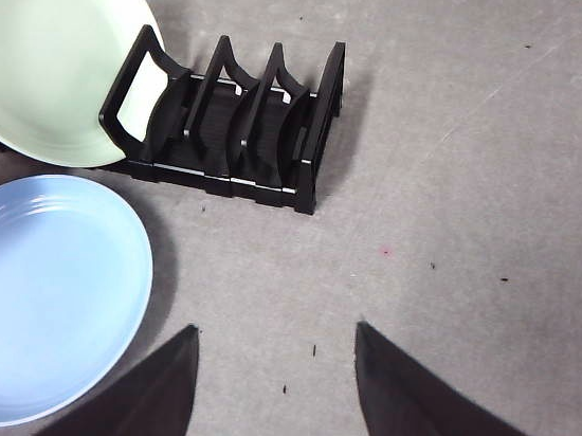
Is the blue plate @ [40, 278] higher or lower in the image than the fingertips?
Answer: higher
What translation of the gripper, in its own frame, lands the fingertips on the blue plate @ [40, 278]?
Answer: left 19.0 cm, then down 11.0 cm, then forward 24.4 cm
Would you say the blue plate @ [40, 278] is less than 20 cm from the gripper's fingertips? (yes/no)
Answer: no
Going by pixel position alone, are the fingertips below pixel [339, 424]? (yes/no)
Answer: no
